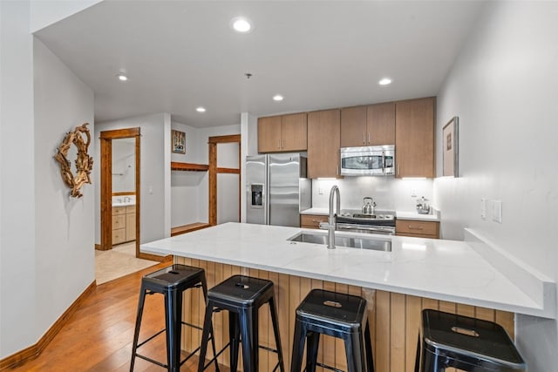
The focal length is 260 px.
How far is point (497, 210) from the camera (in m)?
1.373
